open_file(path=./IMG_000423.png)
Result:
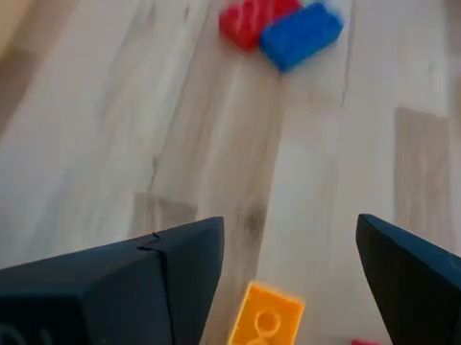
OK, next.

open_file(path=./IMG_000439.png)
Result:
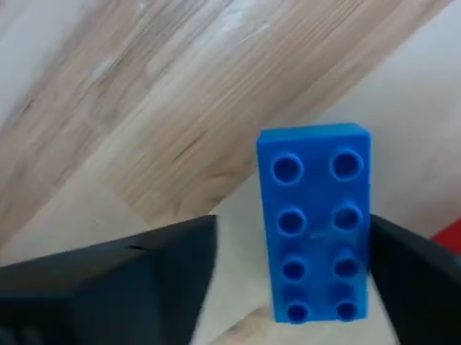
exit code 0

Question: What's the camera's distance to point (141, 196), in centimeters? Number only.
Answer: 11.0

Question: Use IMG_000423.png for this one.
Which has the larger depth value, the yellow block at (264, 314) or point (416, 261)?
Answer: yellow block at (264, 314)

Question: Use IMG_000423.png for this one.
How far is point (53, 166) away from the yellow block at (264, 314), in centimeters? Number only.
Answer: 15.5

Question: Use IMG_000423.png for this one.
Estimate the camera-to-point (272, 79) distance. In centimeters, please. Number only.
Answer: 23.9

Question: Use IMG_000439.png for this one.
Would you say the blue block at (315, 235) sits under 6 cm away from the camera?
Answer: No.

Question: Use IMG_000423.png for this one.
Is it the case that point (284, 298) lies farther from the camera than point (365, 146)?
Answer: No.

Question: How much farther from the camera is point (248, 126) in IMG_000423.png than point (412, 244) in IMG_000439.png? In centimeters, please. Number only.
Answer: 14.7

